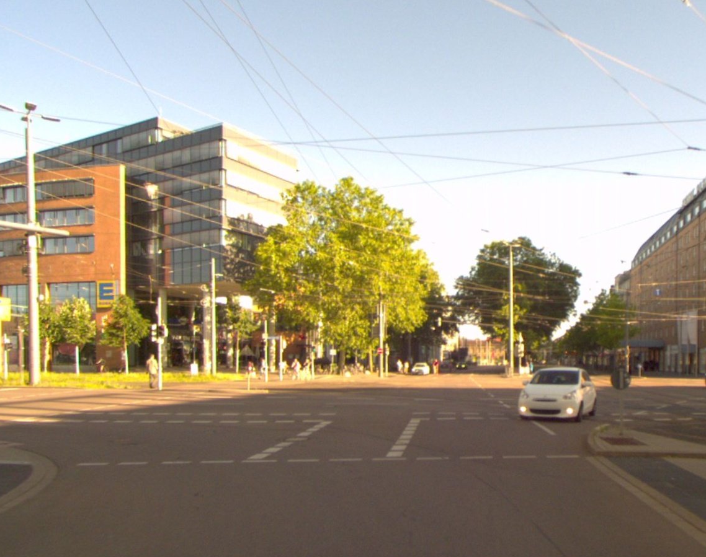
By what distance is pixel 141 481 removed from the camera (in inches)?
347

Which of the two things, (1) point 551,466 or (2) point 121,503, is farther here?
(1) point 551,466

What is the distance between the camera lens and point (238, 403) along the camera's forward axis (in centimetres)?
2221

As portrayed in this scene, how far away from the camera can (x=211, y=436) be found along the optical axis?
13474 mm

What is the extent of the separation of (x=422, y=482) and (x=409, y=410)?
10794 millimetres

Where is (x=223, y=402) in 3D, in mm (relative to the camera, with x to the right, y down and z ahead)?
(-4865, 4912, 22825)

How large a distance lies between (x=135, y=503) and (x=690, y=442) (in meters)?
9.91

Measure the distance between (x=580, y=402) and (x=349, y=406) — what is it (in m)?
8.71

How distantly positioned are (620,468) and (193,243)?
63902 mm

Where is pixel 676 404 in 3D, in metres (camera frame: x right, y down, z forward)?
(11.96, 4.52, 18.67)

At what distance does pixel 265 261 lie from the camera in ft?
193

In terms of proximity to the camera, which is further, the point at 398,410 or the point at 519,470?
the point at 398,410

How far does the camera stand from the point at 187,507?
6.94m

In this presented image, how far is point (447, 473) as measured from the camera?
793 cm

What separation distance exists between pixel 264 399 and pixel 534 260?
2295 inches

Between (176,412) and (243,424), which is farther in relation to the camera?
(176,412)

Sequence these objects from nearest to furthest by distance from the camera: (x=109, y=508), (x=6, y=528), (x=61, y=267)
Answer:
(x=6, y=528), (x=109, y=508), (x=61, y=267)

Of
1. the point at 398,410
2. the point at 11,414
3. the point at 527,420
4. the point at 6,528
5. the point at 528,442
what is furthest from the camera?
the point at 11,414

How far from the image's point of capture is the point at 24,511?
24.1 feet

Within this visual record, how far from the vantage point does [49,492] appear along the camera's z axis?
8.40 m

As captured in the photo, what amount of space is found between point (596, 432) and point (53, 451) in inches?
454

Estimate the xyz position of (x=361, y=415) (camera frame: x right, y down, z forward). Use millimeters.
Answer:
(338, 4152, 16912)

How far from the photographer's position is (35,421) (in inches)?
689
